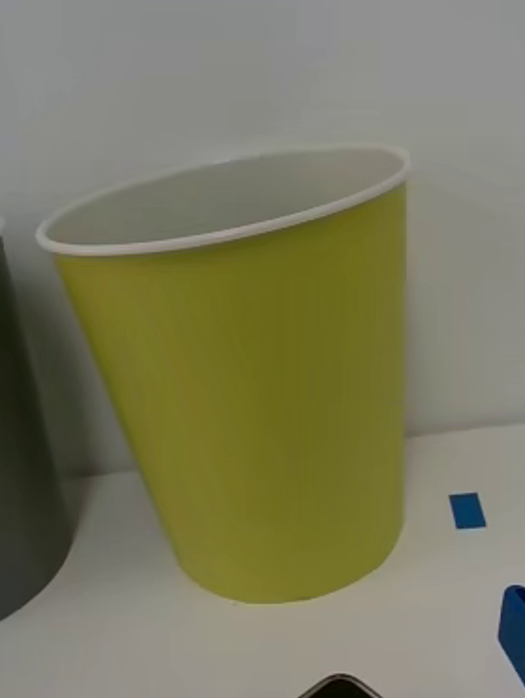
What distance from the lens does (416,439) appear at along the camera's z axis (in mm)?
580

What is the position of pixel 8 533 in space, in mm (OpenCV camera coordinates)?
(-160, 117, 451)

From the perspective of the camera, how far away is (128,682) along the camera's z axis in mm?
394

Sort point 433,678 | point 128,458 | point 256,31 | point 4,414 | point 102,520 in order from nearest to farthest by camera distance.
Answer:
point 433,678
point 4,414
point 256,31
point 102,520
point 128,458

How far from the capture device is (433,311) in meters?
0.55

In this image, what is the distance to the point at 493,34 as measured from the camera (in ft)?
1.54

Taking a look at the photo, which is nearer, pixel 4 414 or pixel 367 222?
pixel 367 222

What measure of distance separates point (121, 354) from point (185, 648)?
0.570ft

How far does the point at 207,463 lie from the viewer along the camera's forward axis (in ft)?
1.30

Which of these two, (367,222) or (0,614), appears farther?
(0,614)

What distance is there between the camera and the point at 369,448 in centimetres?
41.5

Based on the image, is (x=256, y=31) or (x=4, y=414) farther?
(x=256, y=31)

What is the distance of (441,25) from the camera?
46.7cm

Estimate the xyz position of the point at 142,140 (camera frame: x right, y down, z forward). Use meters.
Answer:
(-0.081, -0.138, 0.499)

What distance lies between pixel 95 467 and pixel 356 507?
0.27 m

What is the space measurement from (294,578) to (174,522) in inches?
3.15

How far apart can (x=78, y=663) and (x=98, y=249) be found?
0.24 metres

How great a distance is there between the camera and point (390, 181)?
1.182 ft

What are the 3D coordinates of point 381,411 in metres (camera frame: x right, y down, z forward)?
(0.065, 0.035, 0.412)

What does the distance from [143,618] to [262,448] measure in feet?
0.47

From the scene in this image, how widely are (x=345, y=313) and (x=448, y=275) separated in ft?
0.64

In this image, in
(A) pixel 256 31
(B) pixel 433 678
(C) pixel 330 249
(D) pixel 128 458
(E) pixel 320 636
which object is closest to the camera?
(C) pixel 330 249

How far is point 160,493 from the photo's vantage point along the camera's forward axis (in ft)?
1.43
